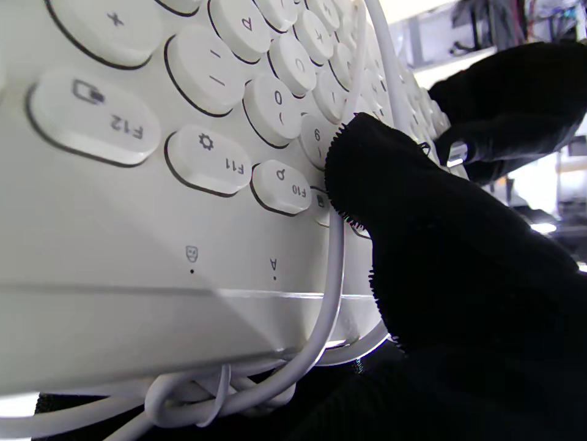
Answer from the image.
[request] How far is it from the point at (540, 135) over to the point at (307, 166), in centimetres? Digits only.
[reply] 18.1
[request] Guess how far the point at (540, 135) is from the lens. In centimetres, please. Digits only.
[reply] 21.2
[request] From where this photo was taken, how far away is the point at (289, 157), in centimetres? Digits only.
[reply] 9.9
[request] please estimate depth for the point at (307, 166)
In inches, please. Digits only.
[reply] 4.1
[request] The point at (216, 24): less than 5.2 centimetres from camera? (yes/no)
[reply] No
